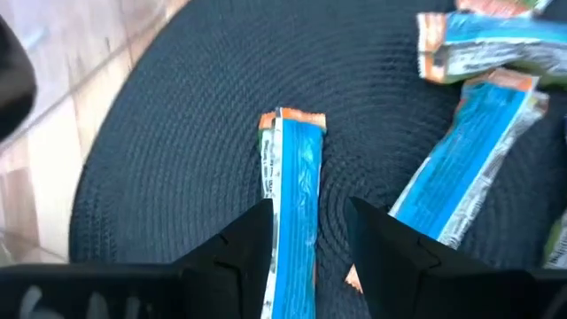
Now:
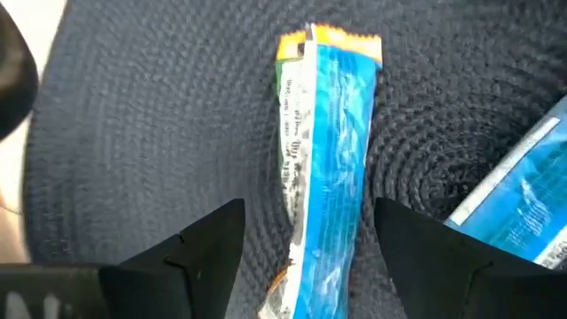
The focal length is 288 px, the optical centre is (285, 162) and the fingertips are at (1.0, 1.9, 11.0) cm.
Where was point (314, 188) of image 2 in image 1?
[283, 209]
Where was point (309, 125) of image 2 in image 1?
[279, 167]
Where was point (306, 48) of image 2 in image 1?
[277, 121]
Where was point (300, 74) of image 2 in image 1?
[273, 137]
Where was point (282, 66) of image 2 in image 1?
[262, 133]
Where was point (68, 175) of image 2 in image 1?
[104, 215]
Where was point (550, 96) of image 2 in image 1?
[430, 145]
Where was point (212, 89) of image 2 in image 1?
[214, 150]
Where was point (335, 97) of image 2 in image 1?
[295, 150]
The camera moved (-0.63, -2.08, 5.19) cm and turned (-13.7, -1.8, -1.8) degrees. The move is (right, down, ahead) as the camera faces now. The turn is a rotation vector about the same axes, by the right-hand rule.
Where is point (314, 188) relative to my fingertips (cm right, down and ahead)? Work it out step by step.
Same point in image 1: (283, 209)
Lens distortion: small
Without the rotation = (283, 209) rotated by (13.7, 1.8, 1.8) degrees = (292, 140)
Disparity in y = 140 − 188 = -48 px
Pixels from centre = 140 − 162 = -22 px
Depth = (focal length × move down − pixels from centre × move ahead) ÷ disparity = (288 × (-2.08) − (-22) × 5.19) ÷ (-48) = (-599.04 − (-114.18)) ÷ (-48) = -484.86 ÷ (-48) = 10.1 cm
Right of the camera = (x − centre x) × depth ÷ focal length = (314 − 285) × 10.1 ÷ 288 = 1.0 cm
Down from the camera = (y − centre y) × depth ÷ focal length = (188 − 162) × 10.1 ÷ 288 = 0.9 cm
From the fingertips = (right, down, depth) − fingertips = (1.0, 0.9, 10.1) − (1.0, 1.9, 11.0) = (0.0, -1.0, -0.9) cm
If I closed now, would that point be between the fingertips? maybe
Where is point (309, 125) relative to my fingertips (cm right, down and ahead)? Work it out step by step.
Same point in image 1: (279, 167)
Lens distortion: small
Without the rotation = (279, 167) rotated by (13.7, 1.8, 1.8) degrees = (289, 97)
Disparity in y = 97 − 125 = -28 px
Pixels from centre = 97 − 162 = -65 px
Depth = (focal length × move down − pixels from centre × move ahead) ÷ disparity = (288 × (-2.08) − (-65) × 5.19) ÷ (-28) = (-599.04 − (-337.35)) ÷ (-28) = -261.69 ÷ (-28) = 9.3 cm
Right of the camera = (x − centre x) × depth ÷ focal length = (309 − 285) × 9.3 ÷ 288 = 0.8 cm
Down from the camera = (y − centre y) × depth ÷ focal length = (125 − 162) × 9.3 ÷ 288 = -1.2 cm
From the fingertips = (right, down, depth) − fingertips = (0.8, -1.2, 9.3) − (1.0, 1.9, 11.0) = (-0.2, -3.1, -1.7) cm
If I closed now, would that point be between the fingertips? no
